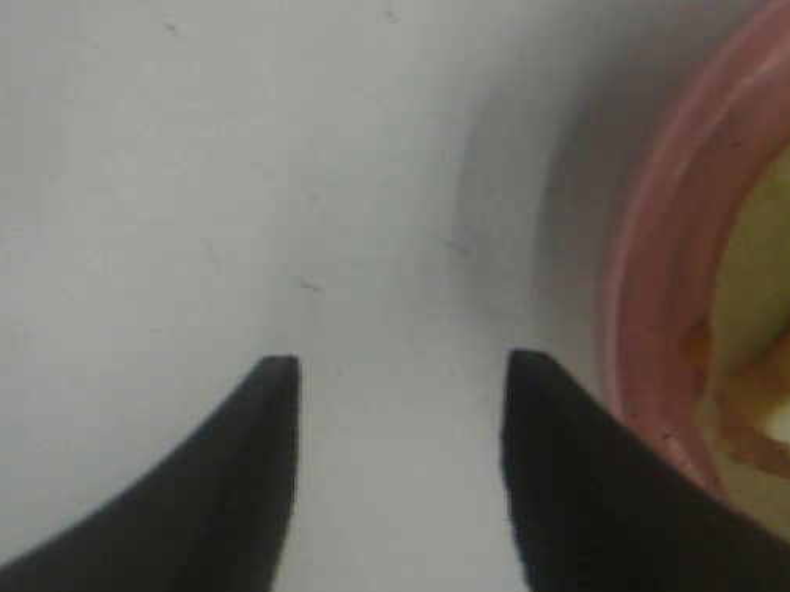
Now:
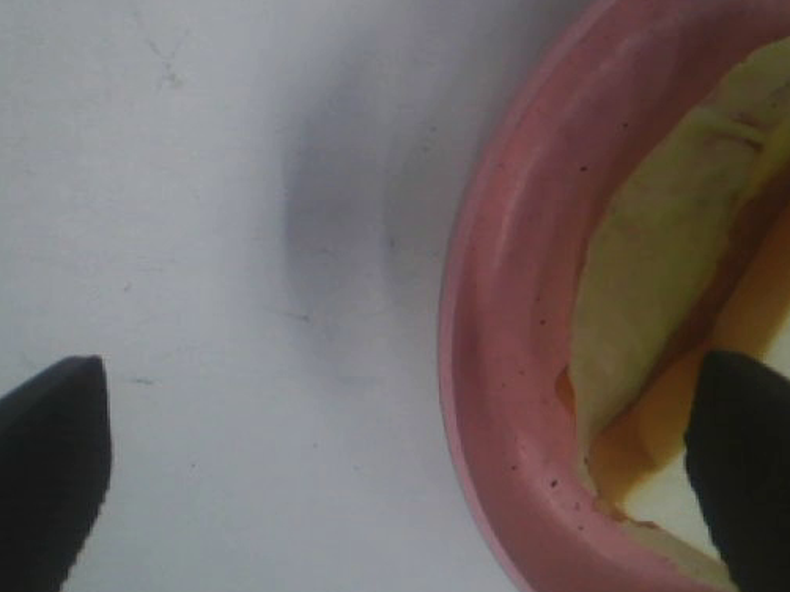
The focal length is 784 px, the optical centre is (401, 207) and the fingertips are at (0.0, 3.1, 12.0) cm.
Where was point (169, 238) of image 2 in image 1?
[360, 159]
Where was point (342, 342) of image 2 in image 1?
[491, 278]
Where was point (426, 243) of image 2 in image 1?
[583, 195]
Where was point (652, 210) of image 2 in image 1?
out of view
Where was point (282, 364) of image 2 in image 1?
[436, 291]
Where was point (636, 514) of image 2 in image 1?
[775, 432]
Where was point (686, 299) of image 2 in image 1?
out of view
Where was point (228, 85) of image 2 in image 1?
[436, 28]
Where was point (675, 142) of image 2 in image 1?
out of view
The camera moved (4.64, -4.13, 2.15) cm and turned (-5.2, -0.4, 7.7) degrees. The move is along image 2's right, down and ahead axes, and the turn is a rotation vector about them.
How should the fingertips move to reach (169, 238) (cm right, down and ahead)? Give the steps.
Match in image 1: (360, 159)
Lens distortion: small
Corrected for the turn = (360, 159) rotated by (5.2, 0.4, -7.7) degrees = (354, 93)
Parallax in x = 354 - 169 = 185 px
Pixels from centre = 354 - 401 = -47 px
Depth = (focal length * move right - pixels from centre * move ahead) / parallax = (784 * 4.64 - (-47) * 2.15) / 185 = (3637.76 - (-101.05)) / 185 = 3738.81 / 185 = 20.2 cm
Right of the camera = (x - centre x) * depth / focal length = (169 - 401) * 20.2 / 784 = -6.0 cm
Down from the camera = (y - centre y) * depth / focal length = (238 - 207) * 20.2 / 784 = 0.8 cm
Offset = (right, down, depth) - fingertips = (-6.0, 0.8, 20.2) - (0.0, 3.1, 12.0) = (-6.0, -2.3, 8.2) cm
Between the fingers? no
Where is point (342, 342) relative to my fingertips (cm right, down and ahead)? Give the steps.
Match in image 1: (491, 278)
Lens distortion: small
Corrected for the turn = (491, 278) rotated by (5.2, 0.4, -7.7) degrees = (500, 194)
Parallax in x = 500 - 342 = 158 px
Pixels from centre = 500 - 401 = 99 px
Depth = (focal length * move right - pixels from centre * move ahead) / parallax = (784 * 4.64 - 99 * 2.15) / 158 = (3637.76 - 212.85) / 158 = 3424.91 / 158 = 21.7 cm
Right of the camera = (x - centre x) * depth / focal length = (342 - 401) * 21.7 / 784 = -1.6 cm
Down from the camera = (y - centre y) * depth / focal length = (342 - 207) * 21.7 / 784 = 3.7 cm
Offset = (right, down, depth) - fingertips = (-1.6, 3.7, 21.7) - (0.0, 3.1, 12.0) = (-1.6, 0.6, 9.7) cm
Between the fingers? no
